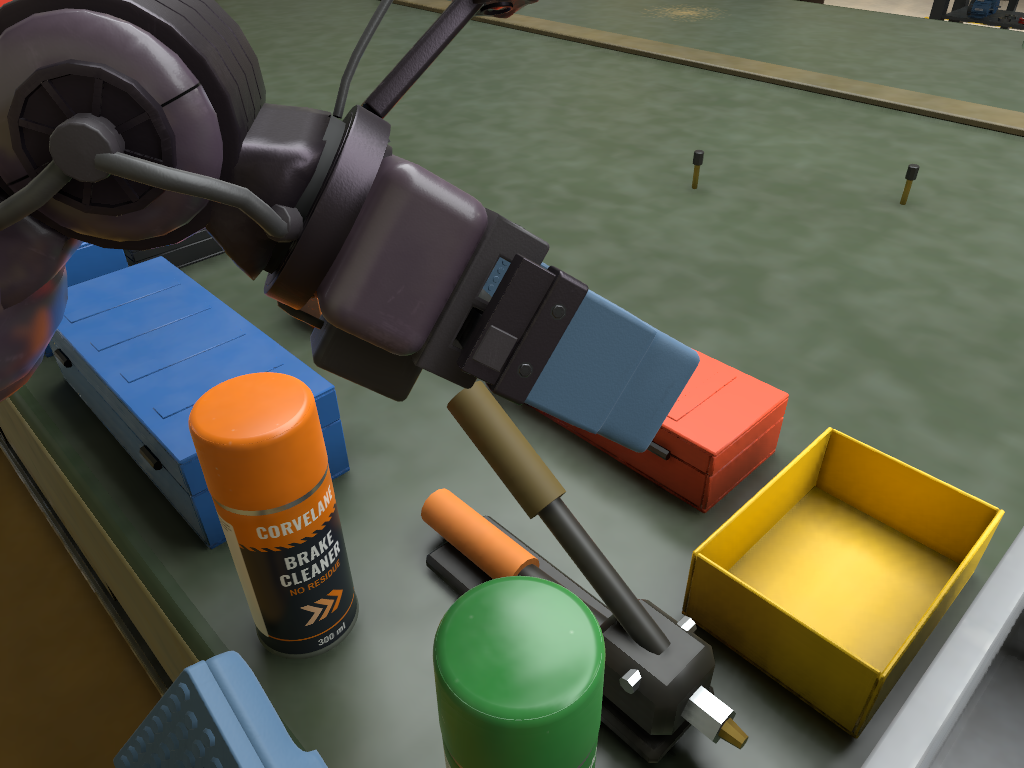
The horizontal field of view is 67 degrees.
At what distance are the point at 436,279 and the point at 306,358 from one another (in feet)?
1.798

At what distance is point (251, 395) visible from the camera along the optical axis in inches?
16.00

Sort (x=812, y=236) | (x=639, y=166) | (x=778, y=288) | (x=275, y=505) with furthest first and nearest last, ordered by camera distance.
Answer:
(x=639, y=166) → (x=812, y=236) → (x=778, y=288) → (x=275, y=505)

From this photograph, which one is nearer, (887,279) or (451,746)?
(451,746)

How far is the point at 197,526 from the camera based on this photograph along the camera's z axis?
548 mm

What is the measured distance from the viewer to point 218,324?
2.093 ft

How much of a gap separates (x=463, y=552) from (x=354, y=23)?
1.849 metres

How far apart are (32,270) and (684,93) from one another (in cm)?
140.1

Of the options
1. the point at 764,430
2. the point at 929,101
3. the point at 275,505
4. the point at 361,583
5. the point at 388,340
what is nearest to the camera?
the point at 388,340

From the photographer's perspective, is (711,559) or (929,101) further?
(929,101)

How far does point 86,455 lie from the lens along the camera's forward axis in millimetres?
635

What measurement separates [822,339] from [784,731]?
43.3 cm

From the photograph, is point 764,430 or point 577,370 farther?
point 764,430

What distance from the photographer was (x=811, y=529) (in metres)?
0.555

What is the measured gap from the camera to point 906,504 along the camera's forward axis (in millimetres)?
538

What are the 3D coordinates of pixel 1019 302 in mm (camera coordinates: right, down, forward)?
(537, -86, 813)

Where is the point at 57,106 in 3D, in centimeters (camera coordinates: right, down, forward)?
(-11.6, -7.1, 19.6)

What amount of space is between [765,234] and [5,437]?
190.4 cm

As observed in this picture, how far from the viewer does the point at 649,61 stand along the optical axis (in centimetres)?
164.1

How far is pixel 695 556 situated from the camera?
46.6 cm

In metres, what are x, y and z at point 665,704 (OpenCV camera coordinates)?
(0.079, 0.166, 0.397)

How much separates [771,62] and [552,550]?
1.435 m

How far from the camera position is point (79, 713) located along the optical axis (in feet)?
4.655
